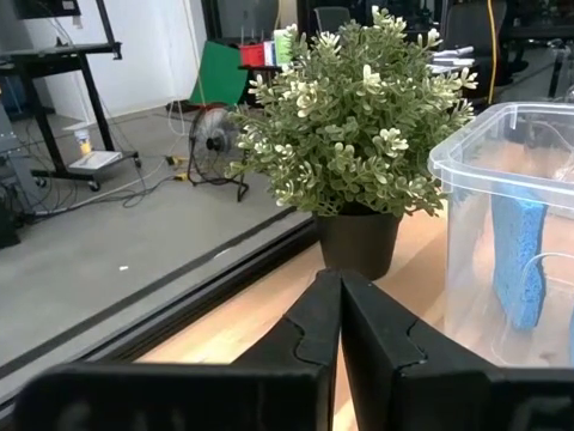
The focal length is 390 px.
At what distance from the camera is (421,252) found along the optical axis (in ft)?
1.28

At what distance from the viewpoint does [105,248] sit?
2.11m

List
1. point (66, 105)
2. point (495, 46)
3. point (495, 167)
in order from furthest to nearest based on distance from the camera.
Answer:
point (66, 105), point (495, 46), point (495, 167)

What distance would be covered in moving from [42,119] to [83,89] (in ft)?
3.25

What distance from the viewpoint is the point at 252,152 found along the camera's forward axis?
1.018 ft

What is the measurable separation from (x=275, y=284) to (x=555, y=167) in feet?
0.91

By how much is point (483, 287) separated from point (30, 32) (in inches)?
146.13

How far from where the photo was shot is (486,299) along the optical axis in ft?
0.76

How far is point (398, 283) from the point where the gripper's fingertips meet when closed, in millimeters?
261

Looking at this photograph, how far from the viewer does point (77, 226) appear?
2352 mm

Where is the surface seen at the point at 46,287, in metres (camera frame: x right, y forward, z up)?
(-1.119, 1.830, -0.337)

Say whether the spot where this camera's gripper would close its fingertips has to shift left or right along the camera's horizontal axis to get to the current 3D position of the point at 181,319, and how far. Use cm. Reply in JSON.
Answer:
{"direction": "left", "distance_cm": 11.2}

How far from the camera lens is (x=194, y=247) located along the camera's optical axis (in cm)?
205.3

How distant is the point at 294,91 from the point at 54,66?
3058 mm

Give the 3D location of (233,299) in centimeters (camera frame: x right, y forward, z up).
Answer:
(-5.3, 39.3, -8.5)

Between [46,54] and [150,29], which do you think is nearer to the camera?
[46,54]

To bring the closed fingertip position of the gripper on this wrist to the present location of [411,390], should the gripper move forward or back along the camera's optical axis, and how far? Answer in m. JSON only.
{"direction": "back", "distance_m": 0.058}

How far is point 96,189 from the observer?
281.0 centimetres

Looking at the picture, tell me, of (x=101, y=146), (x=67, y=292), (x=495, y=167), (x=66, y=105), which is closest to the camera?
(x=495, y=167)

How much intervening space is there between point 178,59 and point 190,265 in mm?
3320

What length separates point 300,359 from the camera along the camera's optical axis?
59 millimetres

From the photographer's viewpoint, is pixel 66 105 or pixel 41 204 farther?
pixel 66 105

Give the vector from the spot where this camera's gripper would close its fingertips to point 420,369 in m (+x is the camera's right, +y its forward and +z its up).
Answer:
(0.004, -0.054, -0.002)

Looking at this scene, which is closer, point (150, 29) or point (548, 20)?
point (548, 20)

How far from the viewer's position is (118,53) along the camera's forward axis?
2712mm

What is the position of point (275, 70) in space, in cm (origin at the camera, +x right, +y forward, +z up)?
(-7.2, 250.3, 93.4)

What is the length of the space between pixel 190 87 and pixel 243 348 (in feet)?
15.49
